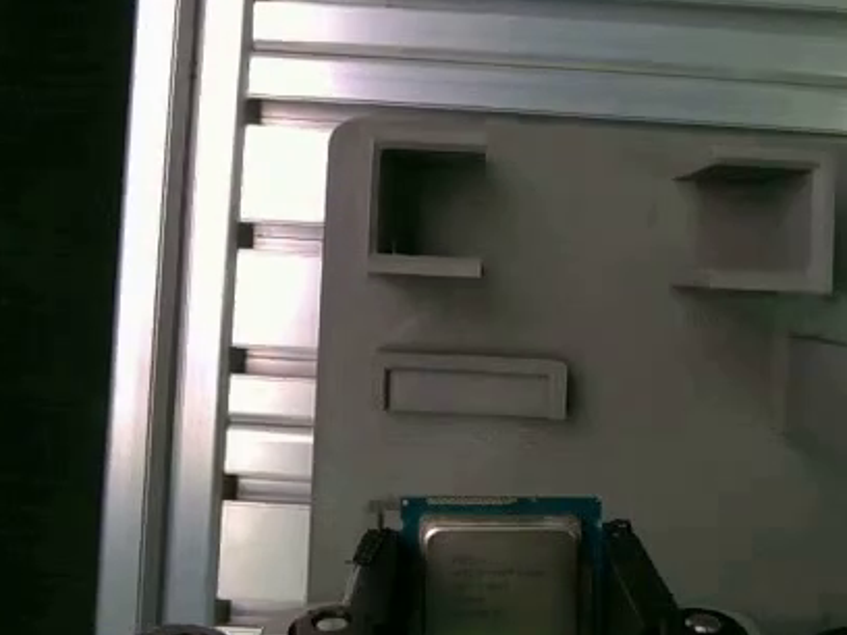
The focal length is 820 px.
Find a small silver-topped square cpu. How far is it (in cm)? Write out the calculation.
Position in the image: (501, 631)
Opposite edges: (424, 603), (578, 603)
Size in the image = 578 - 424 = 154 px
Physical size ≈ 2.7 cm
Distance from the camera = focal length * physical size / size in the image = 820 * 2.7 / 154 = 14.4 cm
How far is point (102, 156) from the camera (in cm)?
111.2
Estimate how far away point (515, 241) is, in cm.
25.7
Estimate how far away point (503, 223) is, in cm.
25.7
